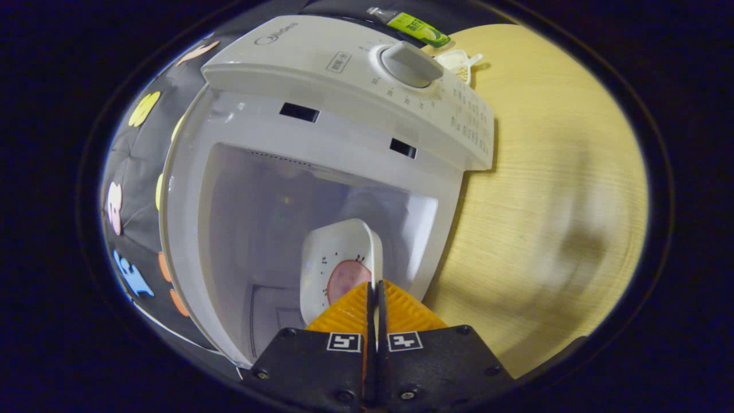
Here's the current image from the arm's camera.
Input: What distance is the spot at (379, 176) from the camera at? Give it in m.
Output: 0.130 m
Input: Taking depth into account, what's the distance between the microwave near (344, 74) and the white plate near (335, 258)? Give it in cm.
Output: 18.0 cm
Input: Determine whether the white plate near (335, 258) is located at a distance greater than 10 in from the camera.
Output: No
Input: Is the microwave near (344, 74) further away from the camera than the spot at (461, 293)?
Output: No
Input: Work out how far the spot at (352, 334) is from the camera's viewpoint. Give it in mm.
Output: 65 mm
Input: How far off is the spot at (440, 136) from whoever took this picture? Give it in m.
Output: 0.115 m
